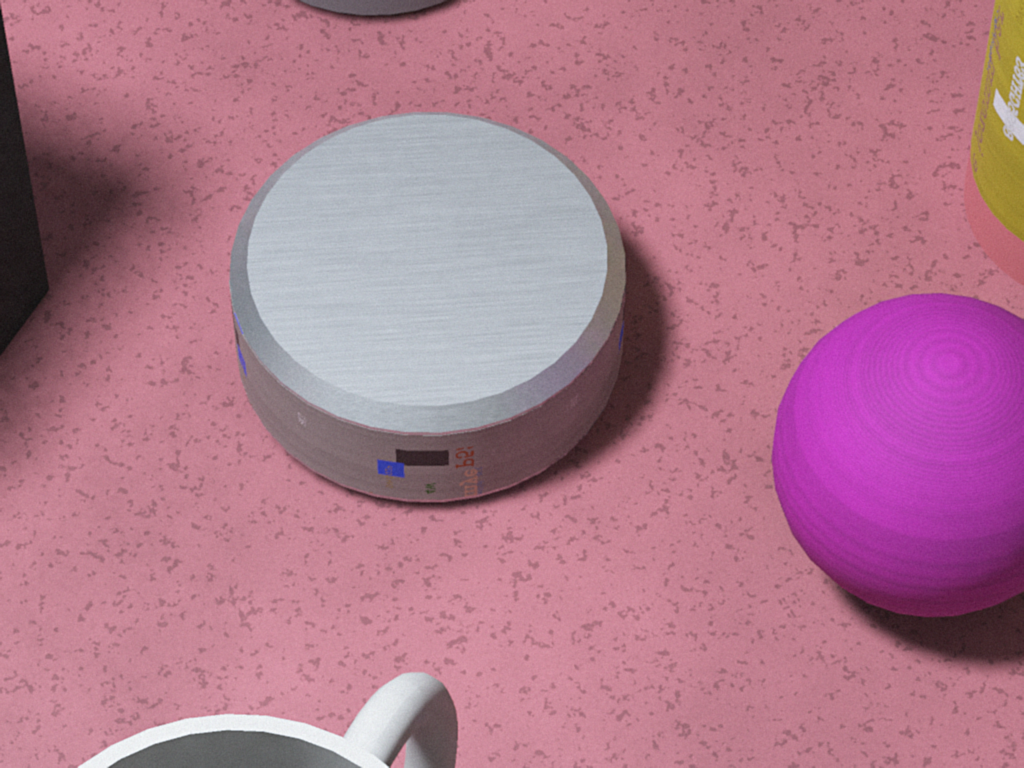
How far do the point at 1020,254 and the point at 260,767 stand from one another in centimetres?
25.0

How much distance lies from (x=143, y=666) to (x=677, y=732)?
0.368 feet

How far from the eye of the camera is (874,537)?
74.2cm

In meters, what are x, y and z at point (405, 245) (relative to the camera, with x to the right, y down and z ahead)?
(-0.023, -0.030, 0.795)

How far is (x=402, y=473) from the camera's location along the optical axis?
78.6 cm

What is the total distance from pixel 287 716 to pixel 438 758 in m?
0.077

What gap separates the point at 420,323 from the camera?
30.85 inches

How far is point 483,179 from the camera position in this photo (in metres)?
0.805

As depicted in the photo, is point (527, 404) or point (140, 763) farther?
point (527, 404)

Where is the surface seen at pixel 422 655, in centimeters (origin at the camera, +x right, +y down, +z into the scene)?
(-1.9, 5.7, 77.9)

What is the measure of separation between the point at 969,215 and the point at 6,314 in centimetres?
21.7

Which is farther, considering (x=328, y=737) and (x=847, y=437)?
(x=847, y=437)

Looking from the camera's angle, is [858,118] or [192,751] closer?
[192,751]

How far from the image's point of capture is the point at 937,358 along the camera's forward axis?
74.0 centimetres

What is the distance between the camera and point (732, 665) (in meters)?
0.777

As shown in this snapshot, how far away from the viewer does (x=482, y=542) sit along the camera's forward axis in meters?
0.794

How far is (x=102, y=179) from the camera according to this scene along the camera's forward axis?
0.849 meters
